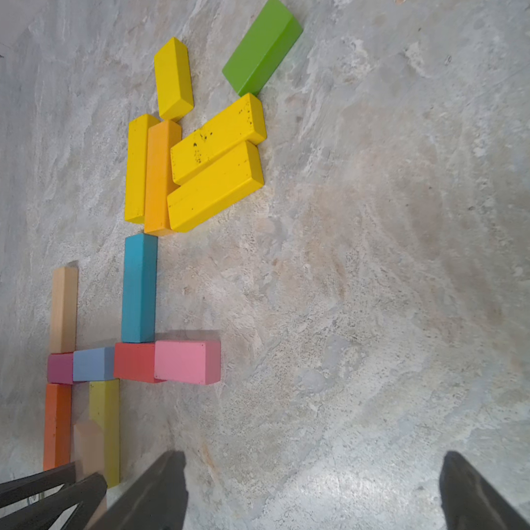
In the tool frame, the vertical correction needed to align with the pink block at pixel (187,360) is 7.6 cm down.
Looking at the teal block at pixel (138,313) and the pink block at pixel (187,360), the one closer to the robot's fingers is the pink block.
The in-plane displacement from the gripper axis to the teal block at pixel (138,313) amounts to 15.0 cm left and 6.7 cm down.
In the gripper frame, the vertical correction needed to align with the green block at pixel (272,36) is 12.5 cm up.
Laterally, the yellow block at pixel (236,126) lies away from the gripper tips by 5.5 cm left.
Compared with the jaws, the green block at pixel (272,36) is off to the left.
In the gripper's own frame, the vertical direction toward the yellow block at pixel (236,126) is up.
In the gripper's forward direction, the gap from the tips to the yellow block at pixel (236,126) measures 19.9 cm.
